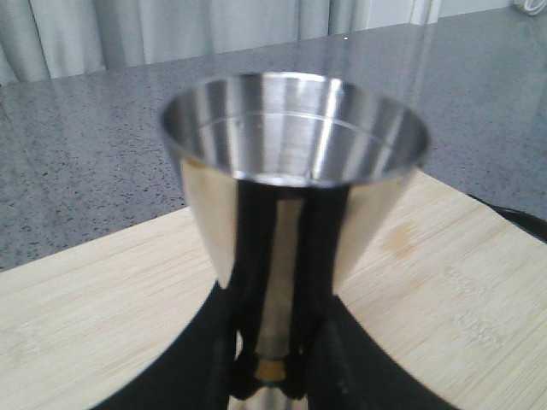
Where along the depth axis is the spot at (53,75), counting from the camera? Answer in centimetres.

It's about 47.3 centimeters away.

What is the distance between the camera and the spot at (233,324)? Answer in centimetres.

I'd say 9.5 centimeters.

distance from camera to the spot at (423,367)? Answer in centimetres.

Its depth is about 16.5 centimeters.

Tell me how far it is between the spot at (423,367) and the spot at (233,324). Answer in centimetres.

My estimate is 10.4 centimeters.

